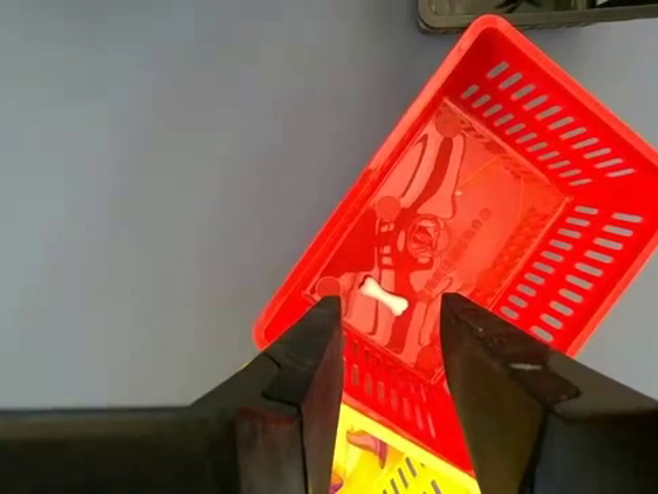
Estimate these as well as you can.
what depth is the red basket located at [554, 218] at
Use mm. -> around 225 mm
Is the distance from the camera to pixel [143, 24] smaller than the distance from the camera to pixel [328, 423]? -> no
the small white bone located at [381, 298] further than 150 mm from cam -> yes
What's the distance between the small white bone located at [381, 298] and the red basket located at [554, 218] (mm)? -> around 99 mm
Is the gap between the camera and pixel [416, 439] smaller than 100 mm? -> no
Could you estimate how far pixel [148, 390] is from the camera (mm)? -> around 228 mm
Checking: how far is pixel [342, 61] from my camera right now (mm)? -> around 214 mm
